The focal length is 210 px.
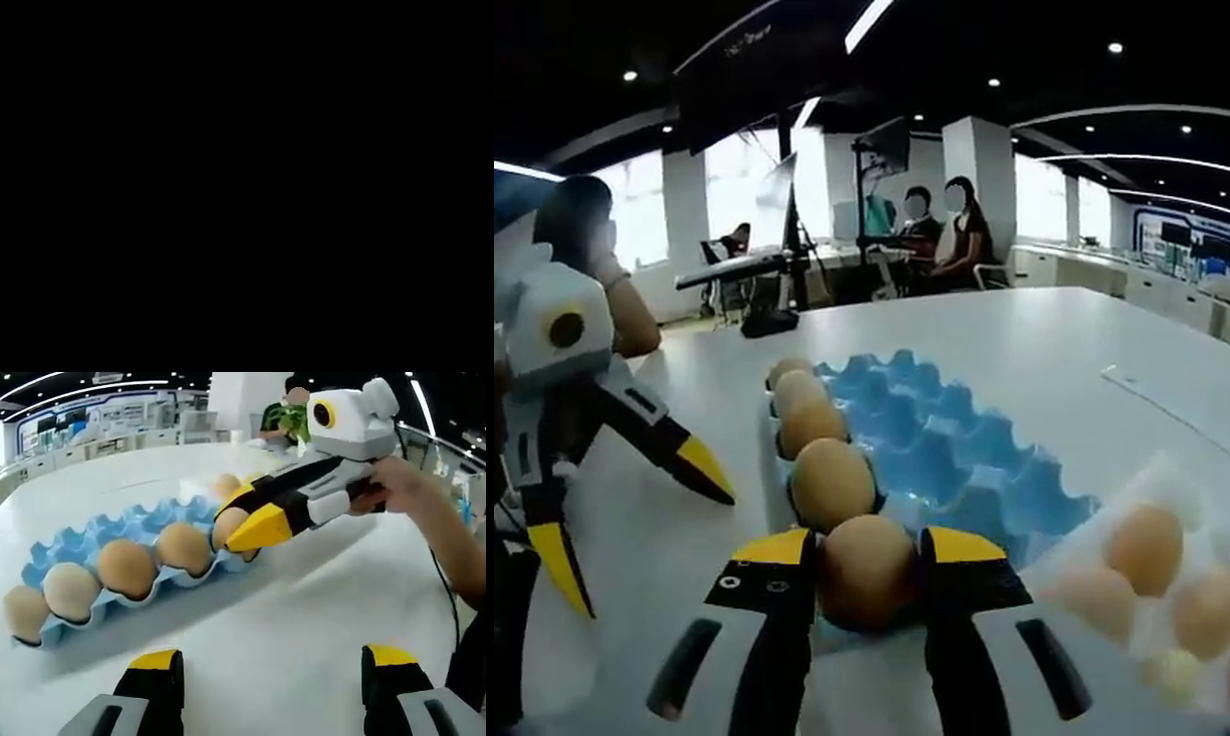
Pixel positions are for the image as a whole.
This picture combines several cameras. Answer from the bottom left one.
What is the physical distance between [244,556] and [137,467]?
544mm

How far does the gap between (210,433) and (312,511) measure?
117.36 inches

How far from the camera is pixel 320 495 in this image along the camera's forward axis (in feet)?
0.457

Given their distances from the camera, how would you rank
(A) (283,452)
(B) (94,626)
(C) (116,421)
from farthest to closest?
(C) (116,421) → (A) (283,452) → (B) (94,626)

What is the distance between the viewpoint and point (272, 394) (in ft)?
8.892

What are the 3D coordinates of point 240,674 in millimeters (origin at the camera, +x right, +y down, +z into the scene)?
(-3, 75, 119)

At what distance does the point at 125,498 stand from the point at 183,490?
4.71 inches

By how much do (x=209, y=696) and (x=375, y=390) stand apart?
0.252 m

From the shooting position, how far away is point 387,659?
78 mm

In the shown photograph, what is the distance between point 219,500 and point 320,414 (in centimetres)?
15.5

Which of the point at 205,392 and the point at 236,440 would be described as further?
the point at 205,392

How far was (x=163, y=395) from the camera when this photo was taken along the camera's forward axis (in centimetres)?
445.2

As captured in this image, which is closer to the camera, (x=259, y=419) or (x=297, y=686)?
(x=297, y=686)

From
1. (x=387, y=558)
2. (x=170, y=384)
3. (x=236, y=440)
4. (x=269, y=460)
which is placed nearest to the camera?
(x=387, y=558)

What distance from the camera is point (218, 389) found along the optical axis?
9.230ft

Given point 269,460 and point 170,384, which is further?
point 170,384

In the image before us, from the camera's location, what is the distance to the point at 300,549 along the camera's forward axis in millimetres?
240

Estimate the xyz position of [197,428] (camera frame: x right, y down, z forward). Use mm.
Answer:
(-665, -1686, 2492)

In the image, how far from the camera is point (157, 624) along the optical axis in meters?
0.145

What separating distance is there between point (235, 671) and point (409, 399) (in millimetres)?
5748

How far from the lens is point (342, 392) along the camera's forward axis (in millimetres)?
120

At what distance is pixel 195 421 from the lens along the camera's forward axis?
2.434 meters

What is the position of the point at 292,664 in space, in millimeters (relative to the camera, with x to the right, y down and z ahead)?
(31, 74, 125)
